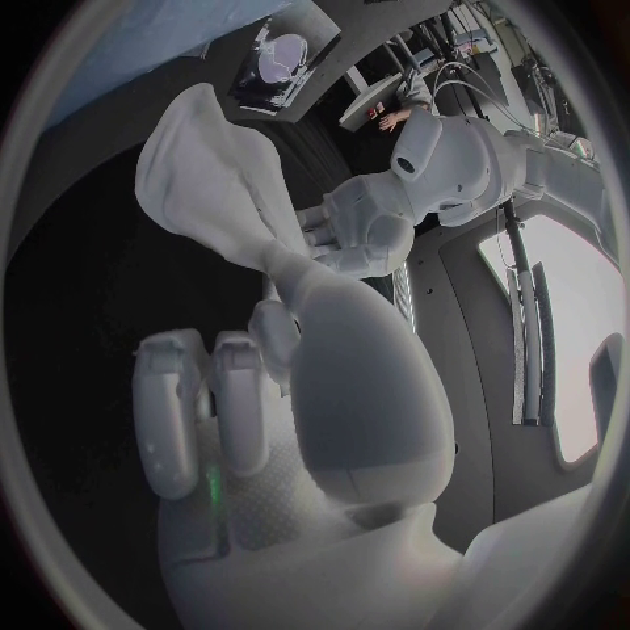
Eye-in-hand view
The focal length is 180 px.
The picture puts the spot at pixel column 160, row 326 at a depth of 36 centimeters.
The picture puts the spot at pixel column 442, row 376 at a depth of 150 centimeters.
The picture puts the spot at pixel column 206, row 334 at a depth of 46 centimeters.
The picture puts the spot at pixel column 239, row 322 at a depth of 57 centimeters.
The picture puts the spot at pixel column 208, row 339 at a depth of 46 centimeters.
Measured point to point, the spot at pixel column 206, row 334 and the spot at pixel column 442, row 376 are 203 centimeters apart.
The spot at pixel column 208, row 339 lies at a distance from the spot at pixel column 160, row 326 of about 14 centimeters.
